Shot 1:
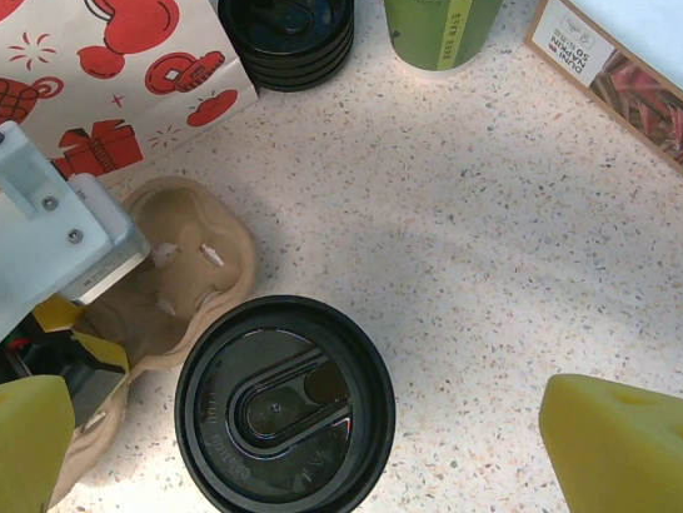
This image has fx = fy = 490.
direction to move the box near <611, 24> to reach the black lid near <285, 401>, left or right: left
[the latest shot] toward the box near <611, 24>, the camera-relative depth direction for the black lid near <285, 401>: farther
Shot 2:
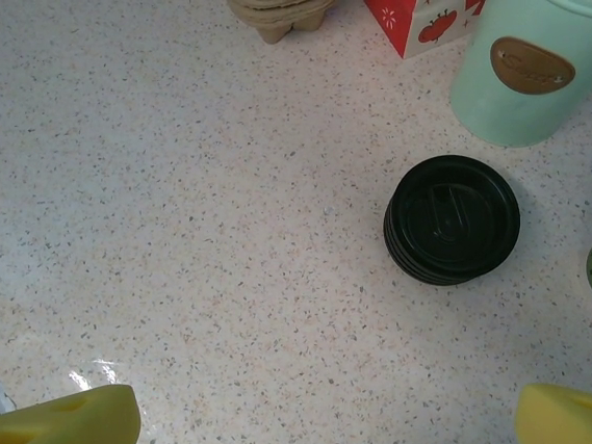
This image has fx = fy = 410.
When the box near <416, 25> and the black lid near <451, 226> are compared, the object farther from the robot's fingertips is the box.
